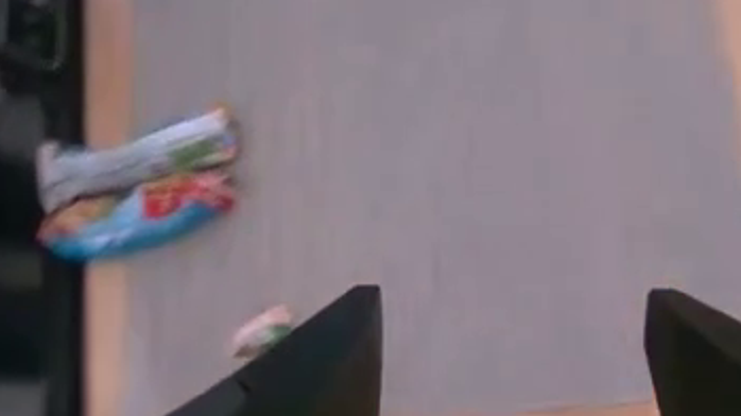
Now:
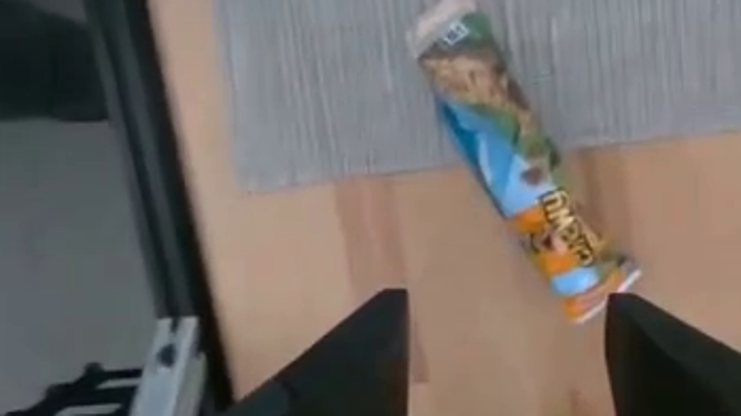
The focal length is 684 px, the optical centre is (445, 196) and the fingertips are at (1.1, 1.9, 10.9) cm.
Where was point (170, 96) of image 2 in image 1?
[84, 359]
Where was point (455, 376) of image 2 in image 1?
out of view
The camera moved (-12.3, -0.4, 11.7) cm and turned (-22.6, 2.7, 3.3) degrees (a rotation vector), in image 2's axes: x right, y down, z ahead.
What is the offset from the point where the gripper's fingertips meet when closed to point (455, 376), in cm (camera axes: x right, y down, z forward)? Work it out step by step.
In image 1: out of view, so can't triangulate
Depth: about 29.7 cm
Right of the camera = (x - centre x) * depth / focal length = (455 - 445) * 29.7 / 684 = 0.4 cm
Down from the camera = (y - centre y) * depth / focal length = (376 - 196) * 29.7 / 684 = 7.8 cm
Offset = (right, down, depth) - fingertips = (0.4, 7.8, 29.7) - (1.1, 1.9, 10.9) = (-0.7, 5.9, 18.8) cm
If I closed now, would that point be between the fingertips? no
